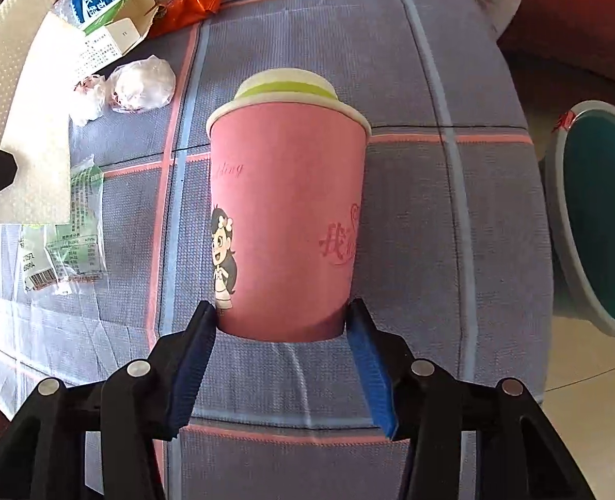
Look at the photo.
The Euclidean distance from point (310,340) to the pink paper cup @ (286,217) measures 44mm.
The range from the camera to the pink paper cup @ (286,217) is 104mm.
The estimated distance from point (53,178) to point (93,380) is 135mm.
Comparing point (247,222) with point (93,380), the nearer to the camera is point (247,222).
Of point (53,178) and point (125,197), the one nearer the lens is point (53,178).
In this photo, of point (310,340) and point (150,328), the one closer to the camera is point (310,340).
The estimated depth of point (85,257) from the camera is 178mm.
